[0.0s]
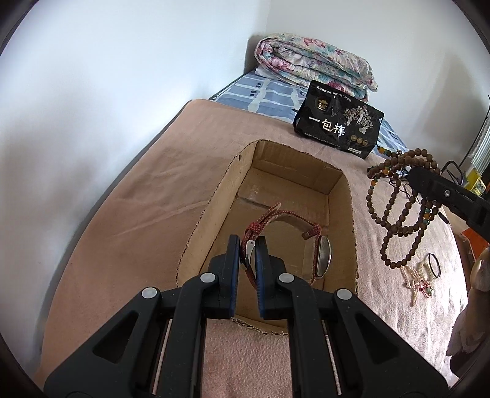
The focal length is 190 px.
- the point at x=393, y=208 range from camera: 35 centimeters
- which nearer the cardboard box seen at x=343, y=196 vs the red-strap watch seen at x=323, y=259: The red-strap watch
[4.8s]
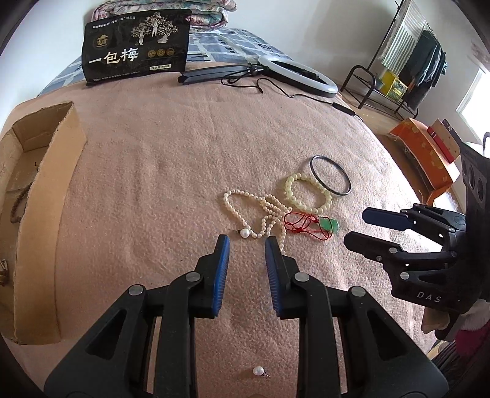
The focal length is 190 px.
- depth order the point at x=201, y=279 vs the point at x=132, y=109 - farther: The point at x=132, y=109
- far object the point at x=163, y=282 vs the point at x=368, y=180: The point at x=368, y=180
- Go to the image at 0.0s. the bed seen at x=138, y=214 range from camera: 24 centimeters
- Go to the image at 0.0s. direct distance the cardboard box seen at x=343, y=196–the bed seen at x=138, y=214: 31 centimeters
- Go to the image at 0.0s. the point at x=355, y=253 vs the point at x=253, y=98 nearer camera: The point at x=355, y=253
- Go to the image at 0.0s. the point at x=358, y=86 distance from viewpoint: 83 centimeters
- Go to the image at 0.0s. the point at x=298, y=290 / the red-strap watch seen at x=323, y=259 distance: 5 centimeters
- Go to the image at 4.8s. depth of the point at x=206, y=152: 22 centimeters
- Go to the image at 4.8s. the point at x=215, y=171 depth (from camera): 20 centimeters
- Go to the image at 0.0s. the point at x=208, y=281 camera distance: 8 centimeters
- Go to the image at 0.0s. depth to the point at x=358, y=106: 39 centimeters
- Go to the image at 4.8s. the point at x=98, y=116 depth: 21 centimeters
